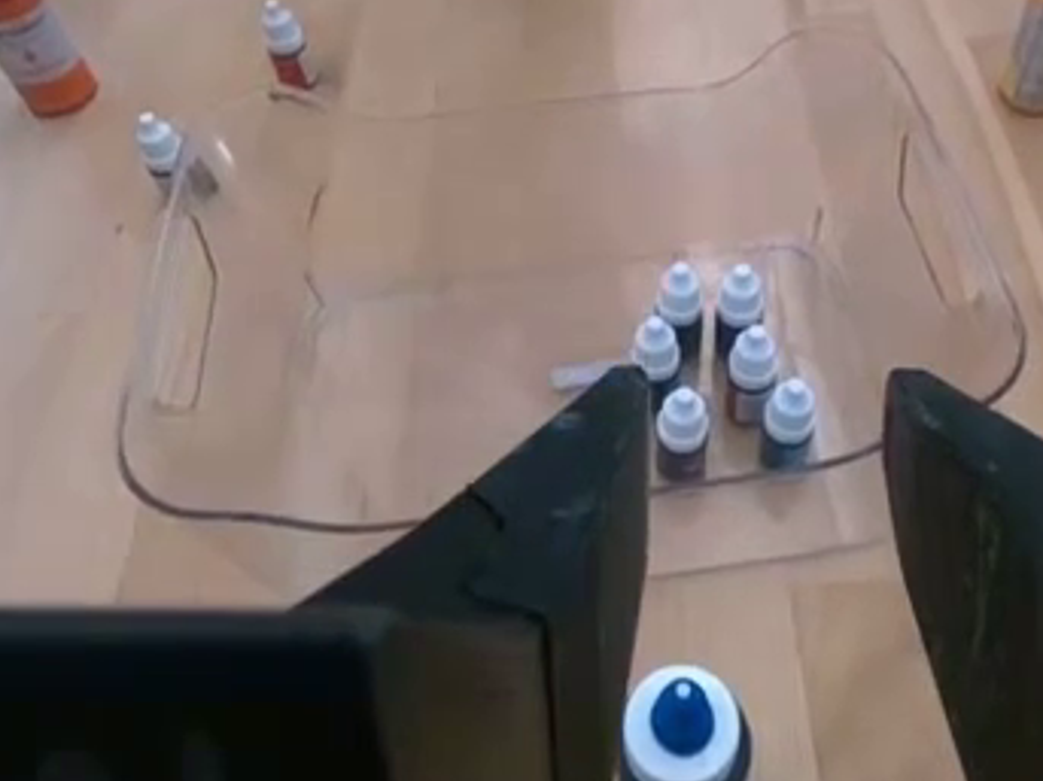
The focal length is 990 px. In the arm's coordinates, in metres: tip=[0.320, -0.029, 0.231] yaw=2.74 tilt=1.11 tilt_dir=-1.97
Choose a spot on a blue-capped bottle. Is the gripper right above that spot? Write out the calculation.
Blue-capped bottle: pixel (685, 733)
Where the gripper would land: below the image
Gap right in the image: about -0.008 m
Gap up in the image: about 0.018 m
Image right, in the arm's axes = (cos(yaw), sin(yaw)) = (cos(2.74), sin(2.74)) = (-0.920, 0.391)
Image up, in the arm's axes = (-sin(yaw), cos(yaw)) = (-0.391, -0.920)
Move = gap right * image right + gap up * image up = -0.008 * (-0.920, 0.391) + 0.018 * (-0.391, -0.920) = (0.000, -0.020) m
Goal = tip + move = (0.320, -0.029) + (0.000, -0.020) = (0.320, -0.049) m
Distance to move = sqrt(0.000^2 + (-0.020)^2) = 0.02000 m
Lined up (within 0.02 m)? 0.02000 >= 0.02, so no
